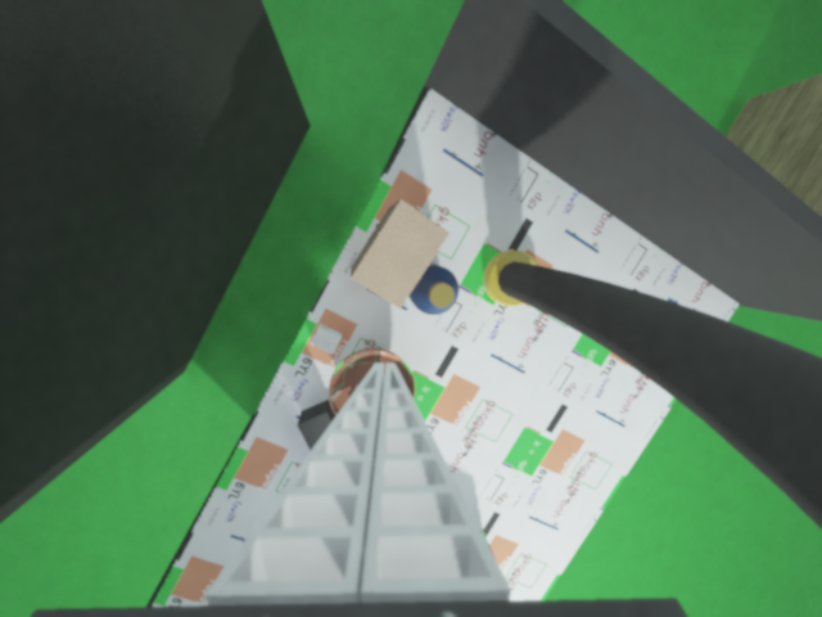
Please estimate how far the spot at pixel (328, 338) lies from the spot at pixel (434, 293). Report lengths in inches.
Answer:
Approximately 8 inches
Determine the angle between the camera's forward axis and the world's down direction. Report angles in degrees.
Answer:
Approximately 14°
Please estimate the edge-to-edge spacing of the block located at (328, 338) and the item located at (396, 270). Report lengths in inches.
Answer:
Approximately 4 inches
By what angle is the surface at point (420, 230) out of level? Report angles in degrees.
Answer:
Approximately 0°
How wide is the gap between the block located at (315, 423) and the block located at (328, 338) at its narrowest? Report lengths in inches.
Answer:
Approximately 3 inches
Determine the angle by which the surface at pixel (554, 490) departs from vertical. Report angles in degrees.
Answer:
Approximately 90°
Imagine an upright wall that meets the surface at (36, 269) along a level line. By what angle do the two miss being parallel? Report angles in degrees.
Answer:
Approximately 0°
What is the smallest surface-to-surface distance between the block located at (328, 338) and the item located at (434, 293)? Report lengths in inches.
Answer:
Approximately 5 inches
